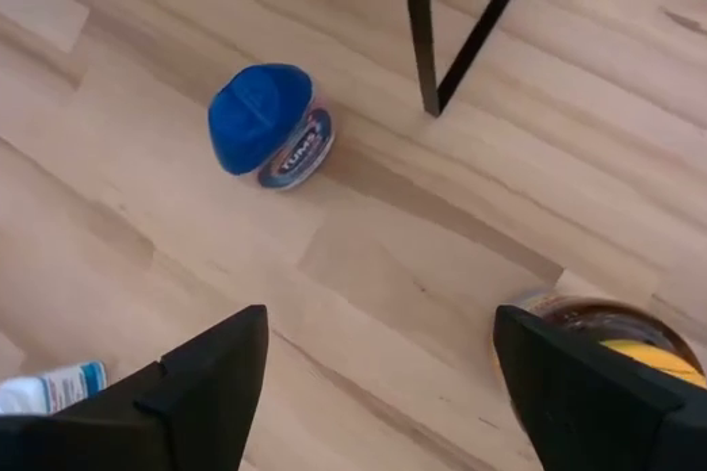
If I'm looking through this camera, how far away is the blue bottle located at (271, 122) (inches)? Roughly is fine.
9 inches
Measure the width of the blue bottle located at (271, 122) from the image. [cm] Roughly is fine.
7 centimetres
